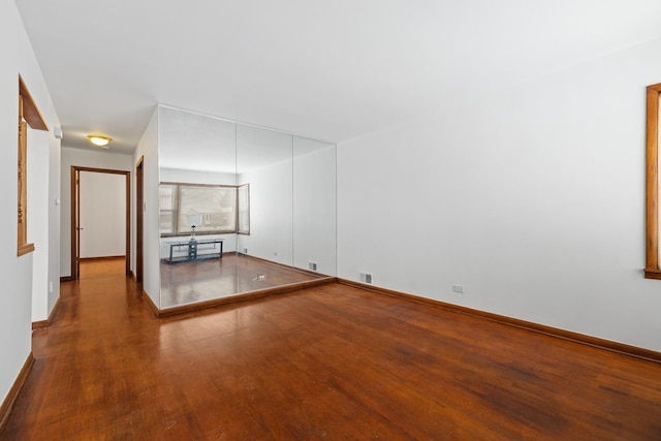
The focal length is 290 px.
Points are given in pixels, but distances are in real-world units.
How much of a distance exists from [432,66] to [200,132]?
9.74ft

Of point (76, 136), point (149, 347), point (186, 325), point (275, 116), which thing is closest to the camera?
point (149, 347)

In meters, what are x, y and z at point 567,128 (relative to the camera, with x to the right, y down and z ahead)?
(2.32, -0.90, 2.81)

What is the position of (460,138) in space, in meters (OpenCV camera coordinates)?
(1.64, -1.03, 3.64)

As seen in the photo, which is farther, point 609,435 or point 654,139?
point 654,139

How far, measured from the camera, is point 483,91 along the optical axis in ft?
10.6

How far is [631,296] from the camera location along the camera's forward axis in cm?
248

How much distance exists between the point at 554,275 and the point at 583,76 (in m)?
1.92

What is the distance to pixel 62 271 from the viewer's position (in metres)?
5.41

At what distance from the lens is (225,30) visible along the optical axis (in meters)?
2.17

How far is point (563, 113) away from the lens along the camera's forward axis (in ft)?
9.30

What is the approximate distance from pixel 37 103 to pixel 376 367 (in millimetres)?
3768

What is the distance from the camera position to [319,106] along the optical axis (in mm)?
3670

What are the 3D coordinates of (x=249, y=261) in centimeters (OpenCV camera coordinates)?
(-124, 63, 439)

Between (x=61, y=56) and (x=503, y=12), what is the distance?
11.7 feet

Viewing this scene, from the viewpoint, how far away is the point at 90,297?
4.34 meters

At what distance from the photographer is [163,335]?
294cm

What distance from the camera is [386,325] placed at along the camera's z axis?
320cm

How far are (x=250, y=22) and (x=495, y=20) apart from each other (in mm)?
1781

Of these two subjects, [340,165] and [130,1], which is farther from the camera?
[340,165]

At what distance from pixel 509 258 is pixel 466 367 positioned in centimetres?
148

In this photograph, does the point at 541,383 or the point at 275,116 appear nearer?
the point at 541,383

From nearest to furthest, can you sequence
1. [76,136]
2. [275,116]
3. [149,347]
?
[149,347] < [275,116] < [76,136]
